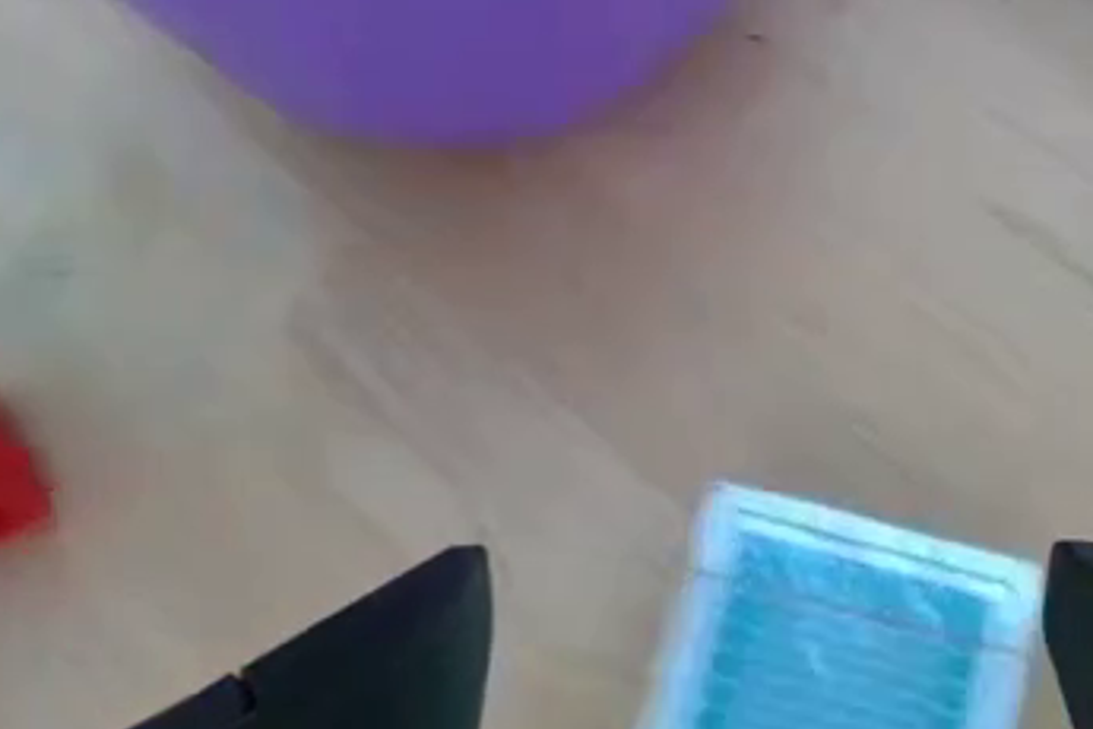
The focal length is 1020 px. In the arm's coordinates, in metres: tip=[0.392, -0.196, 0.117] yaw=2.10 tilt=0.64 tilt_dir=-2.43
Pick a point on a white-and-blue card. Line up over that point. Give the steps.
White-and-blue card: at (828, 721)
Going straight down, the gripper lands at: (785, 631)
Error right in the picture ~ 0.007 m
Error up in the picture ~ -0.017 m
Picture right, in the arm's axes = (cos(yaw), sin(yaw)) = (cos(2.10), sin(2.10)) = (-0.505, 0.863)
Picture up, in the arm's axes = (-sin(yaw), cos(yaw)) = (-0.863, -0.505)
Move = error right * picture right + error up * picture up = 0.007 * (-0.505, 0.863) + (-0.017) * (-0.863, -0.505) = (0.011, 0.015) m
Goal = tip + move = (0.392, -0.196) + (0.011, 0.015) = (0.403, -0.181) m
Distance to move = sqrt(0.011**2 + 0.015**2) = 0.019 m
Already lined up (within 0.02 m)? 0.019 < 0.02, so yes
